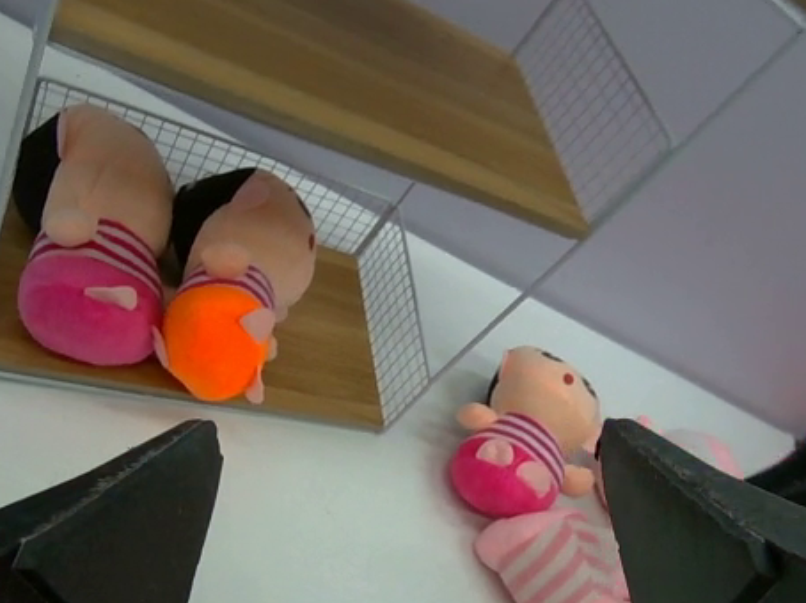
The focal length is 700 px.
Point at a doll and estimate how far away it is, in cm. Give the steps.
Position in the image: (244, 236)
Endpoints: (221, 400), (254, 170)
Apparent size = sqrt((254 - 221)^2 + (400 - 170)^2) = 232 px
Real size ≈ 15.5 cm
Distance from the camera = focal length * real size / apparent size = 700 * 15.5 / 232 = 46.8 cm
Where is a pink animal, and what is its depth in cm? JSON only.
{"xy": [540, 415], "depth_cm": 58.4}
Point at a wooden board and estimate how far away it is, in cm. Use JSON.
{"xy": [224, 11], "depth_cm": 33.1}
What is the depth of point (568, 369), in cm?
61.1
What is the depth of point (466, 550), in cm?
55.3
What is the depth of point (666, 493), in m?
0.107
